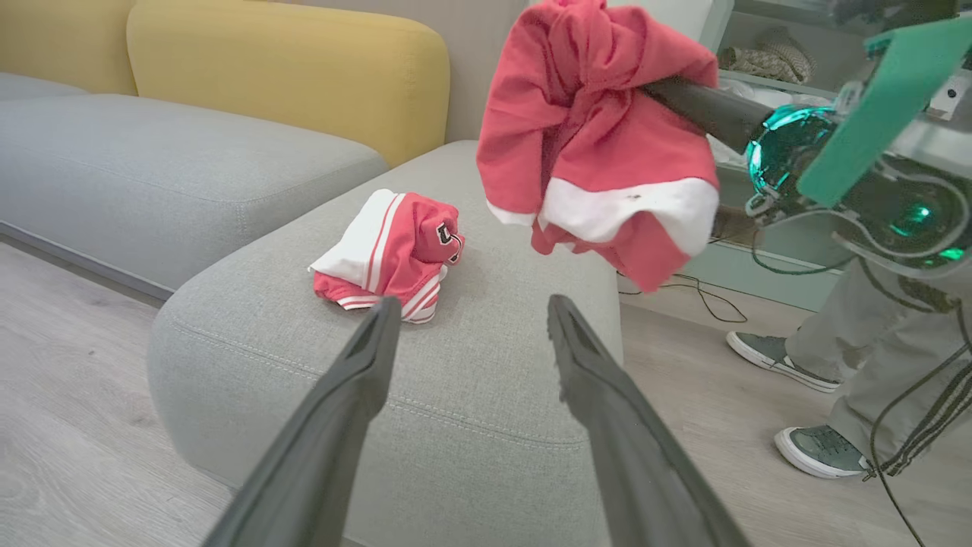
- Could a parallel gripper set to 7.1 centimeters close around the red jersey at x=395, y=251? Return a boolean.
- false
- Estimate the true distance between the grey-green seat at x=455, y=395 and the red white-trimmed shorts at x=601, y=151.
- 25.4 centimeters
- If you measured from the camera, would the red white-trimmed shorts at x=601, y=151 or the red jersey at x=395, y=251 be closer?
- the red white-trimmed shorts
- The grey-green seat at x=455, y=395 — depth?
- 35.1 centimeters
